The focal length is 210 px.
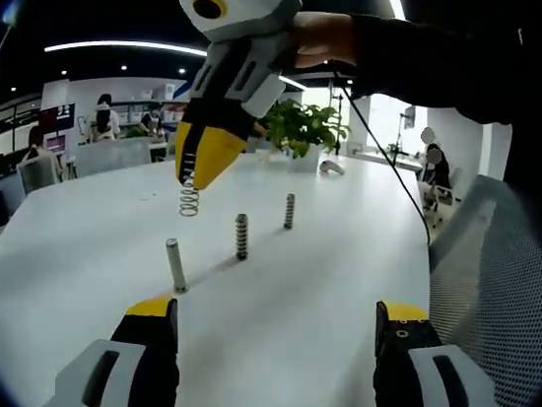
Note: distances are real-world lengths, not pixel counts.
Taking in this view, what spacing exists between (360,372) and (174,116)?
4.801m

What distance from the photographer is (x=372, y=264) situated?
0.252 m

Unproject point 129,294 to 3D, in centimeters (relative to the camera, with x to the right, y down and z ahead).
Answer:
(-15.0, 9.4, 16.7)

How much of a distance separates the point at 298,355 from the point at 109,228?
1.179ft

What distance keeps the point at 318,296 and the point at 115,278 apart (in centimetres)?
23.4

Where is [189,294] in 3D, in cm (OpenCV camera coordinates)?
(-8.4, 9.1, 18.7)

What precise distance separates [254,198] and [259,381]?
41.8cm

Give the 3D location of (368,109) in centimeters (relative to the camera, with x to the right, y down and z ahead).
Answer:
(224.7, -221.7, 416.7)

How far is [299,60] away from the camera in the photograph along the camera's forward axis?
17.3cm

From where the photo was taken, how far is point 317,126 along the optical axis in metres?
0.805

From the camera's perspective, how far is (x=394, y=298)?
18.6 cm

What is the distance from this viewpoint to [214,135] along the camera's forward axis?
0.129 metres

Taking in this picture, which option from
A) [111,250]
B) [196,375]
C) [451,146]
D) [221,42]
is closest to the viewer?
[196,375]

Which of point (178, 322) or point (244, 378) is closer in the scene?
point (244, 378)

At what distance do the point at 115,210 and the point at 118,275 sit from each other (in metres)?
0.252

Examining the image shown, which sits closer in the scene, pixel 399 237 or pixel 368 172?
pixel 399 237

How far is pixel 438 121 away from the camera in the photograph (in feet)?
11.032

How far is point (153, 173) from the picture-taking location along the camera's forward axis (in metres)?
0.744

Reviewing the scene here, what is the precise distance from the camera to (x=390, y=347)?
0.195 feet

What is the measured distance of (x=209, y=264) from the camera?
0.240 metres

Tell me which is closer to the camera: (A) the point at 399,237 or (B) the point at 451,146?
(A) the point at 399,237

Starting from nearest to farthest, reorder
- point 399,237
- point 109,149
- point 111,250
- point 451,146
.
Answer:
point 111,250 < point 399,237 < point 109,149 < point 451,146

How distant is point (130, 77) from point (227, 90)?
492.9 centimetres
